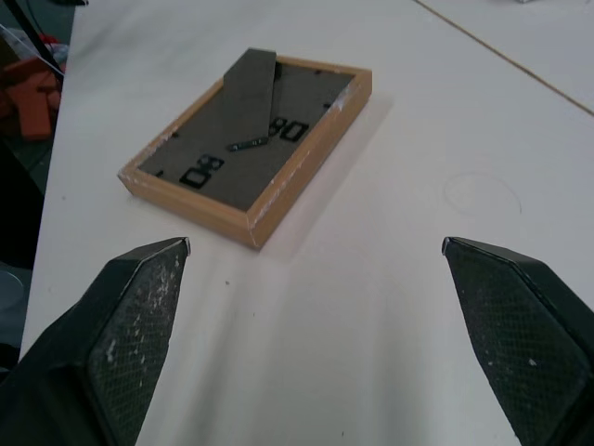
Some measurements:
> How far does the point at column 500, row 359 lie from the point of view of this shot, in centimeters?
7.7 cm
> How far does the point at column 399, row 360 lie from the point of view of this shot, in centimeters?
16.5 cm
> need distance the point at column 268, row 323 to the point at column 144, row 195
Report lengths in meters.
0.129 m
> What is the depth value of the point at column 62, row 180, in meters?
0.287 m
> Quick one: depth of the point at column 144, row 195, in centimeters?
25.0 cm
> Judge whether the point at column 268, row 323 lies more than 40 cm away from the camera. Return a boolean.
false
